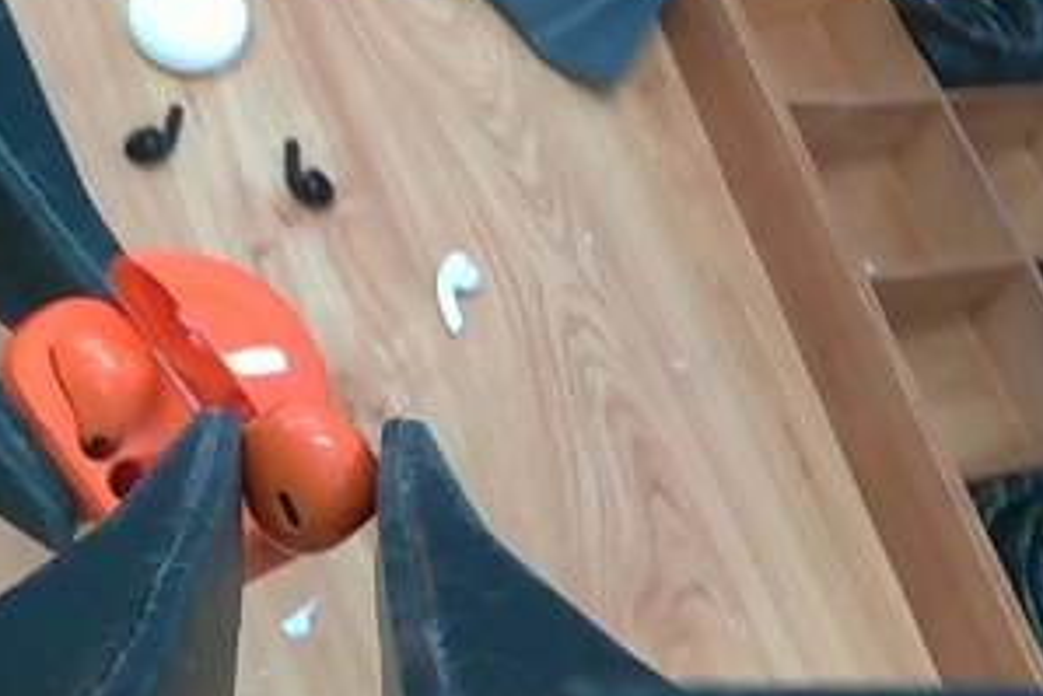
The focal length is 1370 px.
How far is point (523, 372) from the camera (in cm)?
52.9
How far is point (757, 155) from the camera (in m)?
0.582
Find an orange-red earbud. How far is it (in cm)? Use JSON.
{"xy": [306, 466], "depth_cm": 14.1}
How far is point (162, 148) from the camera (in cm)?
53.2
